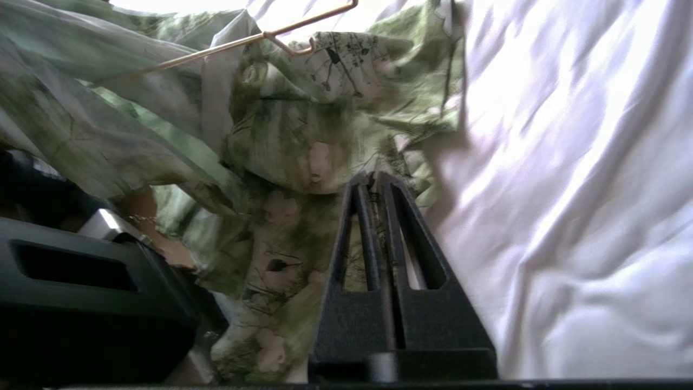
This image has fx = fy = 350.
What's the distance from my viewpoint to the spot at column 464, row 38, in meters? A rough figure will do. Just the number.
0.35
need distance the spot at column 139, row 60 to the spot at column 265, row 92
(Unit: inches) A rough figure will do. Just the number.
4
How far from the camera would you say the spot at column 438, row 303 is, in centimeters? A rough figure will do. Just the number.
8
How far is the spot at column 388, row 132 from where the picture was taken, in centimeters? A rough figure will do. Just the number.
35
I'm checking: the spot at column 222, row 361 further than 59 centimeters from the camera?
No
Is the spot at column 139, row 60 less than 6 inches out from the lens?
No
